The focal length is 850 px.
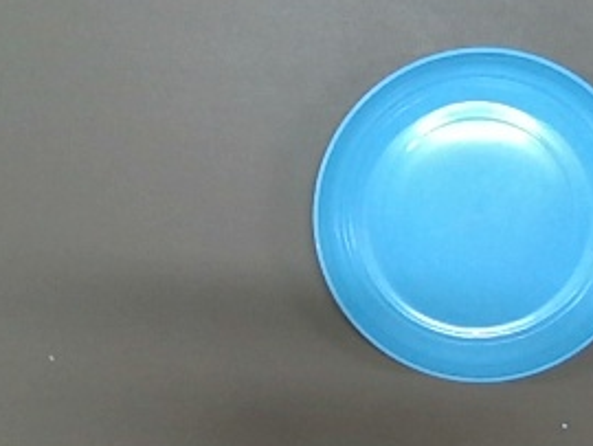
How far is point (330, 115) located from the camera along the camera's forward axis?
52.0cm

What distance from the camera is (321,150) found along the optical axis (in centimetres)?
52.3

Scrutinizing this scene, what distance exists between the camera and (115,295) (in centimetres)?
54.3

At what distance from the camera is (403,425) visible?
0.535 meters

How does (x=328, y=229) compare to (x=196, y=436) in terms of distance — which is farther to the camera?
(x=196, y=436)

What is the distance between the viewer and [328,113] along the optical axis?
1.707 feet

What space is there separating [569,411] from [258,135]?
0.261 metres

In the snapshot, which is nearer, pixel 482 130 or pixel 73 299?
pixel 482 130

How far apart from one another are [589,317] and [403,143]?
0.153m

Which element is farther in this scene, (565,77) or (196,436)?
(196,436)

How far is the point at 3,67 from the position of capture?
0.536 metres

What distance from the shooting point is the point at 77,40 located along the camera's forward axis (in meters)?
0.530

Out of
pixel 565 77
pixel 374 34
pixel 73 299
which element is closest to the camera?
pixel 565 77

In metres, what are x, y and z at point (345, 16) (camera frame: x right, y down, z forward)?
(0.030, -0.125, 0.513)

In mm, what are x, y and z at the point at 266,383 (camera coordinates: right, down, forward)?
(-18, 101, 540)

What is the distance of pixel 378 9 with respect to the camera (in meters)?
0.511

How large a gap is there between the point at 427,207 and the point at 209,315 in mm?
151

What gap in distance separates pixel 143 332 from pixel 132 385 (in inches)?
1.37

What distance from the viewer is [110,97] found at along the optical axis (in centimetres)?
53.1

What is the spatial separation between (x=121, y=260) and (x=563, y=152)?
27.9 cm

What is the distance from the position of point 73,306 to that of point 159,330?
56 mm

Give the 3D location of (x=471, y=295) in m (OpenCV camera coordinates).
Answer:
(0.107, 0.044, 0.515)

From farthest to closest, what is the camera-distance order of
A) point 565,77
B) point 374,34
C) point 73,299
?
1. point 73,299
2. point 374,34
3. point 565,77
